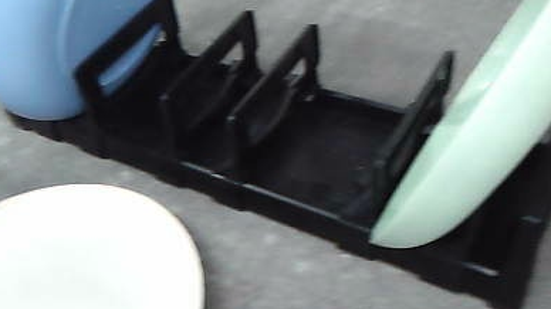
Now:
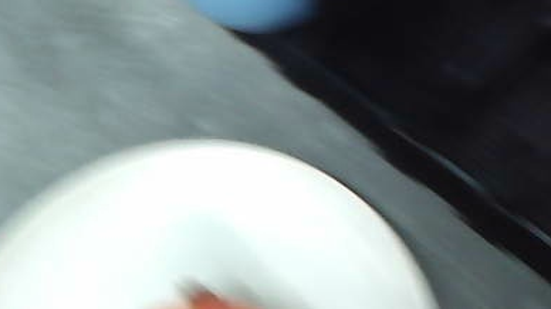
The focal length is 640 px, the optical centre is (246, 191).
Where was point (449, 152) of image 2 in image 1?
[187, 157]
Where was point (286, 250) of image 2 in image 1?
[100, 244]
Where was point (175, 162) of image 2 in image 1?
[14, 209]
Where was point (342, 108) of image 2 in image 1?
[124, 156]
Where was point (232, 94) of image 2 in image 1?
[52, 171]
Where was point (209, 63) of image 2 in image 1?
[34, 158]
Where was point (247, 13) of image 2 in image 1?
[41, 103]
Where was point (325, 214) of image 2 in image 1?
[118, 211]
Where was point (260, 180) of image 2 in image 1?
[73, 204]
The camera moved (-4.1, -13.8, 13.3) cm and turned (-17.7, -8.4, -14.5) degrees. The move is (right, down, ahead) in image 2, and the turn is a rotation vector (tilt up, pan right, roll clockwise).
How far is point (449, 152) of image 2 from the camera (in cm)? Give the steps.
In image 1: (187, 157)
Lens distortion: small
Without the rotation = (187, 157) rotated by (17.7, 8.4, 14.5) degrees = (317, -52)
Parallax in y = -52 - 152 = -204 px
Pixels from centre = -52 - 191 = -243 px
Depth = (focal length × move down - pixels from centre × move ahead) / parallax = (640 × (-13.8) - (-243) × 13.3) / (-204) = (-8832 - (-3231.9)) / (-204) = -5600.1 / (-204) = 27.5 cm
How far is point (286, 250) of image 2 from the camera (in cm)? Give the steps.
In image 1: (100, 244)
Lens distortion: small
Without the rotation = (100, 244) rotated by (17.7, 8.4, 14.5) degrees = (210, 19)
Parallax in y = 19 - 250 = -231 px
Pixels from centre = 19 - 191 = -172 px
Depth = (focal length × move down - pixels from centre × move ahead) / parallax = (640 × (-13.8) - (-172) × 13.3) / (-231) = (-8832 - (-2287.6)) / (-231) = -6544.4 / (-231) = 28.3 cm
